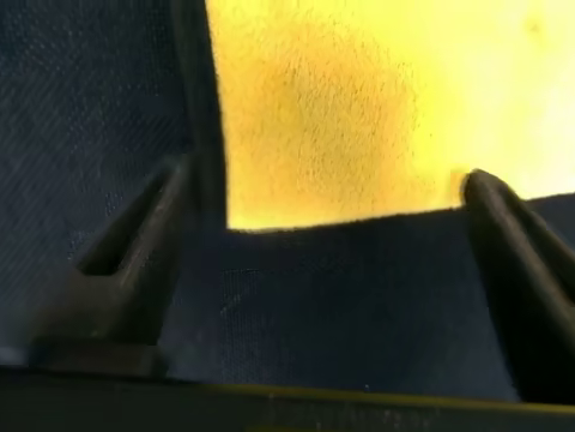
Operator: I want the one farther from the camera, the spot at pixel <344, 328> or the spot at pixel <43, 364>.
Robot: the spot at pixel <344, 328>
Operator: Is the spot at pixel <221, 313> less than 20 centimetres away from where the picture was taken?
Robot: yes
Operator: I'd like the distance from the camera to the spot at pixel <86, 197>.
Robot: approx. 11.3 centimetres
